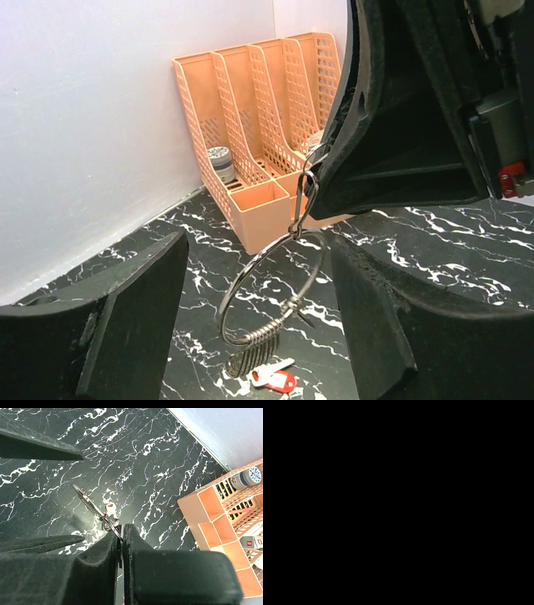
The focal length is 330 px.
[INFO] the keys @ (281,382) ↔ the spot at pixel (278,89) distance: 60.2 centimeters
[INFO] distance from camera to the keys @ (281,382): 35.5 centimeters
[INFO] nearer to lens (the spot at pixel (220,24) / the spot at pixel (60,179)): The spot at pixel (60,179)
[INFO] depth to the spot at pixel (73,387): 6.7 centimeters
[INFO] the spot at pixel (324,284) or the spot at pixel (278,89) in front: The spot at pixel (324,284)
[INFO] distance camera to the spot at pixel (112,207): 62.9 centimeters
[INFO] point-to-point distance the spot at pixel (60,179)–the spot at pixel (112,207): 10.8 centimeters
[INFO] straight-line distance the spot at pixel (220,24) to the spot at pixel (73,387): 75.7 centimeters
